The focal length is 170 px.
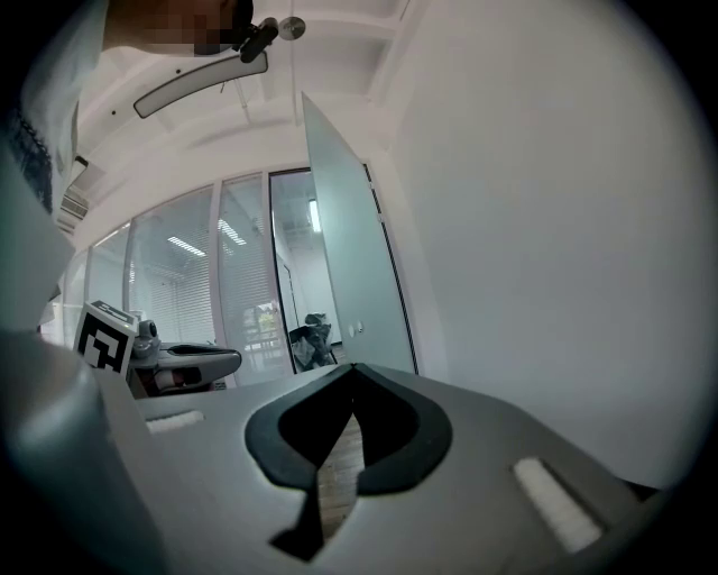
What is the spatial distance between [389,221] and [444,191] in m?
0.442

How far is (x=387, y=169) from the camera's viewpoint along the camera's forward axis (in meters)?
1.300

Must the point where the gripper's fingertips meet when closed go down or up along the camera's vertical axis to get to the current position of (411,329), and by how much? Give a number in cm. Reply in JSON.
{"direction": "down", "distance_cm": 28.2}

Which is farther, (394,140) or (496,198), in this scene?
(394,140)

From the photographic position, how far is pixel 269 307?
3.217ft

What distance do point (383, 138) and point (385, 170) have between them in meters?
0.446

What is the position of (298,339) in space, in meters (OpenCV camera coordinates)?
(-0.666, 0.674, 1.824)

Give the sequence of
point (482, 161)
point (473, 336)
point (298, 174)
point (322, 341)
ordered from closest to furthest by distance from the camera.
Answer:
point (482, 161) < point (473, 336) < point (298, 174) < point (322, 341)

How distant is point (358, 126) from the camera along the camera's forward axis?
4.401 ft

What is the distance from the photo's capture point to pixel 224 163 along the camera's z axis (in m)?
1.044

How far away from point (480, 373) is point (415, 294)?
66.1 cm

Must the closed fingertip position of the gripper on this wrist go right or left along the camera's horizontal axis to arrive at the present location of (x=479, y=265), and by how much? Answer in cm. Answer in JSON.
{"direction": "right", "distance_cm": 65.2}

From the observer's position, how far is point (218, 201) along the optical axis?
0.997 metres

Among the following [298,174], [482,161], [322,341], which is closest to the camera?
[482,161]

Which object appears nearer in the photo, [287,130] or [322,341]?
[287,130]

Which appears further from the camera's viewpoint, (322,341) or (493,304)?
(322,341)

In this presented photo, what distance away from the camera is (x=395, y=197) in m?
1.261

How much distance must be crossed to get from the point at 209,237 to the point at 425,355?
1743mm

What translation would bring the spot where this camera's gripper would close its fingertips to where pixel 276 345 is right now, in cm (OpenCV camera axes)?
(-49.1, 34.6, 84.6)

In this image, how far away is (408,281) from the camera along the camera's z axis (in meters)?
1.162

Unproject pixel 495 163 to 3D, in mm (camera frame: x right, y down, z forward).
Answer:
(634, -539, 555)

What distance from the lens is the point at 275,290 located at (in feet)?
3.287

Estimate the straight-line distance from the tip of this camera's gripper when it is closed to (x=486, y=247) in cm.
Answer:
92.6

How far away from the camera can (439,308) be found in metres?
1.139

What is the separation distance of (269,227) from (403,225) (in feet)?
3.154

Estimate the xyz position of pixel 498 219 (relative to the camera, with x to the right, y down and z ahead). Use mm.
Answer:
(656, -284, 628)

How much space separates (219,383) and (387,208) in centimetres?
171.4
